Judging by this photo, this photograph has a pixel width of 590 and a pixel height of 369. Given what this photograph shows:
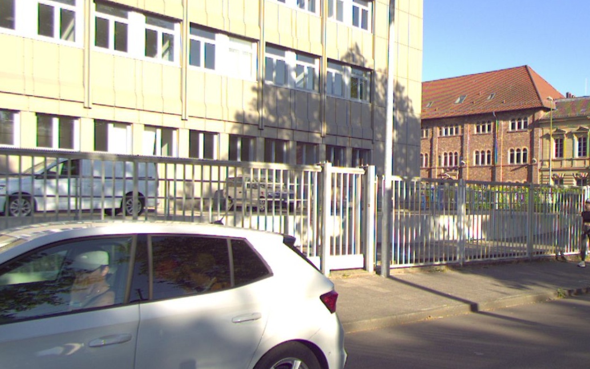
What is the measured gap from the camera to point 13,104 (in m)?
25.0

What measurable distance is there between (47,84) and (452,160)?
52668mm

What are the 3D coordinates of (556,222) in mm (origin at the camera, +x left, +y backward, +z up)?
(-10330, -21262, -1426)

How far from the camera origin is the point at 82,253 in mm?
3580

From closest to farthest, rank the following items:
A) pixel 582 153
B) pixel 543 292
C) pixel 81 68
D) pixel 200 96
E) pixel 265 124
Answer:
pixel 543 292
pixel 81 68
pixel 200 96
pixel 265 124
pixel 582 153

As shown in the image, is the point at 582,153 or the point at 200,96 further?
the point at 582,153

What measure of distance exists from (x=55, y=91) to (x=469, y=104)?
50.3 metres

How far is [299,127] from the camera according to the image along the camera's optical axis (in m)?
34.3

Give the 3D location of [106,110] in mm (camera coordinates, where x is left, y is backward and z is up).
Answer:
(8497, -27336, 3237)

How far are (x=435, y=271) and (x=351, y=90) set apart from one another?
34.2 m

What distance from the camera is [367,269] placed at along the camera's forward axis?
10.9 metres

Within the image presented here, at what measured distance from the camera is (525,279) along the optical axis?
34.8 ft

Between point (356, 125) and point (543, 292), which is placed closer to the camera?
point (543, 292)

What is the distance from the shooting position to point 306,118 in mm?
34715

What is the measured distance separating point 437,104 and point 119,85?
4959 cm

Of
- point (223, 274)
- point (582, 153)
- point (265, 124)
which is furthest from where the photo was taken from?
point (582, 153)

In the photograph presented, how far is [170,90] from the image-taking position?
29329mm

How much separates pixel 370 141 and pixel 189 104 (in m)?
13.4

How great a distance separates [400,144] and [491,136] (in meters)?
27.0

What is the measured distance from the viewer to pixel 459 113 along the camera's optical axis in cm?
6615

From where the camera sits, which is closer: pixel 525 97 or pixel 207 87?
pixel 207 87

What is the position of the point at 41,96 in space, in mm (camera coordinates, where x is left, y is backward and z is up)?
(10575, -25591, 3548)

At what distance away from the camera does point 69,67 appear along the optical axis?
26.4 metres
